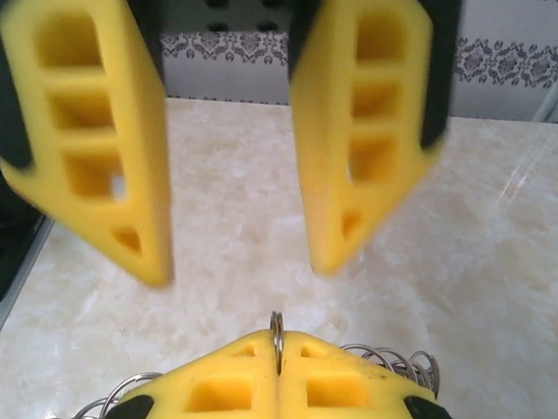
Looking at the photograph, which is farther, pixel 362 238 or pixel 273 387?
pixel 362 238

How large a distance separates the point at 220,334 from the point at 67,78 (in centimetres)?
27.5

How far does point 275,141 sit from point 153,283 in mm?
452

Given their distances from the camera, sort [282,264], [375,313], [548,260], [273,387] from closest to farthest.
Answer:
1. [273,387]
2. [375,313]
3. [282,264]
4. [548,260]

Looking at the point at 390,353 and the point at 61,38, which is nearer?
the point at 61,38

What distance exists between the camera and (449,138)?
580 millimetres

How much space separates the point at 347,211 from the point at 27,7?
0.225 ft

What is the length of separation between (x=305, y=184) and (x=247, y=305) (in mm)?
249

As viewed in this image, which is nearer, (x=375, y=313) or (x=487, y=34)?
(x=375, y=313)

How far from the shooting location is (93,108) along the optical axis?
0.250 feet

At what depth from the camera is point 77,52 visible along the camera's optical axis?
75 mm

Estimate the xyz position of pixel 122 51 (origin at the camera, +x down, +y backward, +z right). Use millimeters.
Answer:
(-28, -69, -27)

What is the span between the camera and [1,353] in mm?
286

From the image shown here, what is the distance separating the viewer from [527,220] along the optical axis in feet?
1.512

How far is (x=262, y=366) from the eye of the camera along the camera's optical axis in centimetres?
7.4

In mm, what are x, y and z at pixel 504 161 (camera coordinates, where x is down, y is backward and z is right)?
(-67, -551, 314)

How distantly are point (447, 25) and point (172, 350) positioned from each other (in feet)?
0.950

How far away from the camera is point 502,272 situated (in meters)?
0.397

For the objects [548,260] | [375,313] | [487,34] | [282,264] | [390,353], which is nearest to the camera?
[390,353]

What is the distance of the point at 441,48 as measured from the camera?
0.252 ft

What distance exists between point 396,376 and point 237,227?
340 mm

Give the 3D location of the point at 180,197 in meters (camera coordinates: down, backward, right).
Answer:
(-0.013, -0.426, -0.105)

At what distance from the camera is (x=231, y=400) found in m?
0.073
